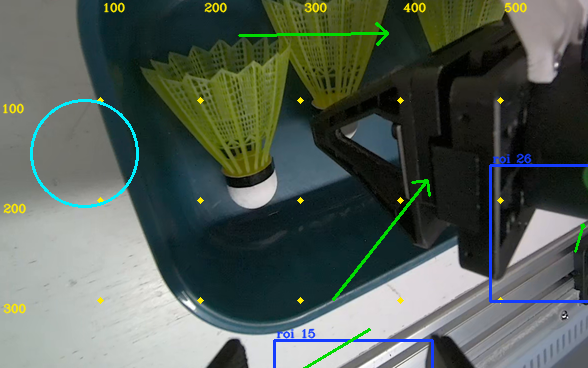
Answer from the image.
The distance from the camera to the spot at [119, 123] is 5 in.
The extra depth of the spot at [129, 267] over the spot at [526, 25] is 4 in.
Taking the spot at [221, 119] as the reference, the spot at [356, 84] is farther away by 1 in.
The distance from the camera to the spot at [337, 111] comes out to 6 in.
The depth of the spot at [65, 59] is 7 in.
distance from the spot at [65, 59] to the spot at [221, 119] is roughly 3 in
